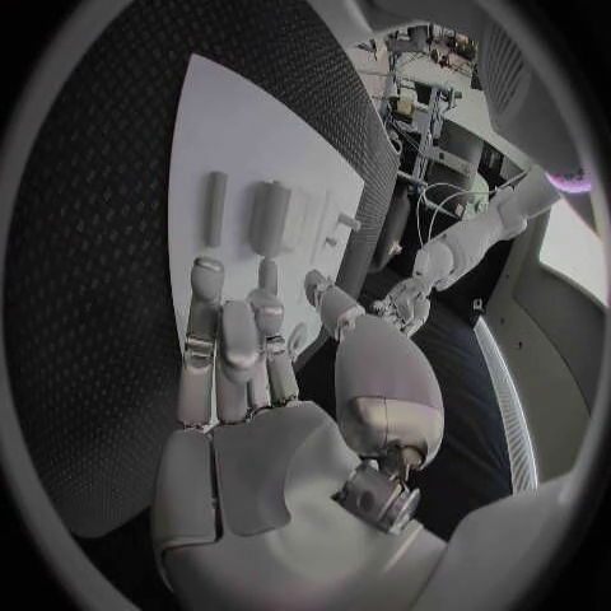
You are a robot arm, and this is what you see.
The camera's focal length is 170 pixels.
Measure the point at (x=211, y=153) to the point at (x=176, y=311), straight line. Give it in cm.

About 11.6 cm

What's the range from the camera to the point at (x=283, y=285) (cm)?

About 26.5 cm

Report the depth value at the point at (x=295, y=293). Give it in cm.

About 30.5 cm

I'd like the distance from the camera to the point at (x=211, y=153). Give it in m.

About 0.106 m

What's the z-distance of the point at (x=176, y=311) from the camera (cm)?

About 13.6 cm

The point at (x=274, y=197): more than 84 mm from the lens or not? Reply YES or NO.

YES

